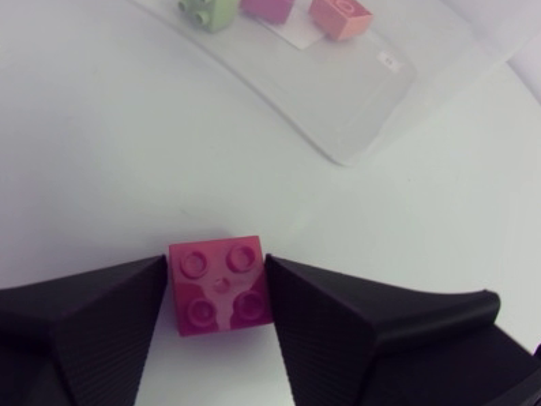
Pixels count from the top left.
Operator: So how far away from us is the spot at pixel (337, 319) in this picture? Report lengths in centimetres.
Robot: 7 cm
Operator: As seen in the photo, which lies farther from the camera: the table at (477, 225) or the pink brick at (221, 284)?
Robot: the table
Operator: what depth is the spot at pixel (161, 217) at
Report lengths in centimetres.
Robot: 12 cm
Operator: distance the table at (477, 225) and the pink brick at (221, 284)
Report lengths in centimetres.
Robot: 17 cm
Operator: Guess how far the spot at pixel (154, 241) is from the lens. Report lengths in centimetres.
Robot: 11 cm
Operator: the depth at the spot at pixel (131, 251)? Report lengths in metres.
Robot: 0.11 m
